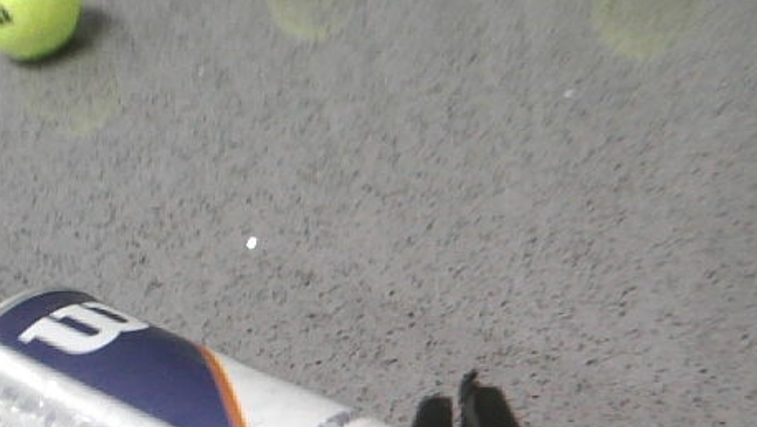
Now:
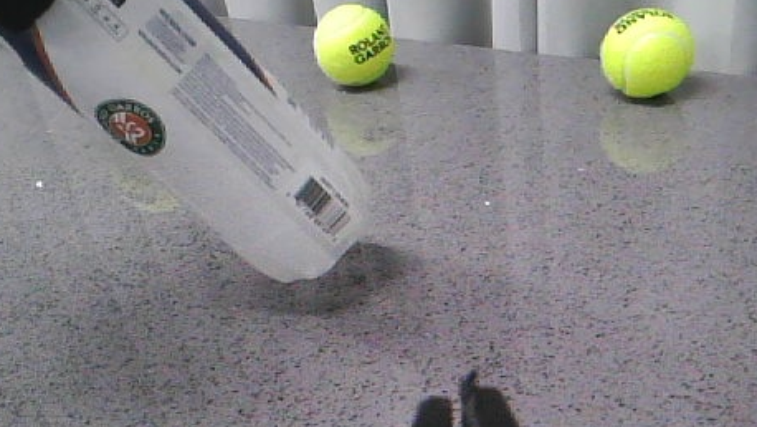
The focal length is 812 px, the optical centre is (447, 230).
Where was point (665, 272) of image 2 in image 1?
[669, 259]
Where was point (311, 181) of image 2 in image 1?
moved
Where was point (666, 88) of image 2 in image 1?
out of view
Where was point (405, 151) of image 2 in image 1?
[358, 66]
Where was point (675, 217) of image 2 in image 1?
[681, 170]
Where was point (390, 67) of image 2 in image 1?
out of view
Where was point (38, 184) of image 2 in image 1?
out of view
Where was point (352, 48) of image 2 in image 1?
out of view
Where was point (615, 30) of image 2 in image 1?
out of view
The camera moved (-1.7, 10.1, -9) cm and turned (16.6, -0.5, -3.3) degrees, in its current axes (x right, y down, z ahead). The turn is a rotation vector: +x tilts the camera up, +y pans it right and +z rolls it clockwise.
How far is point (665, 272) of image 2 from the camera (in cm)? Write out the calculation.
In image 1: (669, 259)
Lens distortion: small
Corrected for the turn = (669, 259) rotated by (-16.6, 0.5, 3.3) degrees = (680, 518)
Disparity in y = 518 − 272 = 246 px
Pixels from centre = 518 − 230 = 288 px
Depth = (focal length × move down − pixels from centre × move ahead) / disparity = (812 × 10.1 − 288 × (-9)) / 246 = (8201.2 − (-2592)) / 246 = 10793.2 / 246 = 43.9 cm
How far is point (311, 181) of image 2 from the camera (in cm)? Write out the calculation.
In image 1: it moved, so can't triangulate
Depth by eye ≈ 39.6 cm
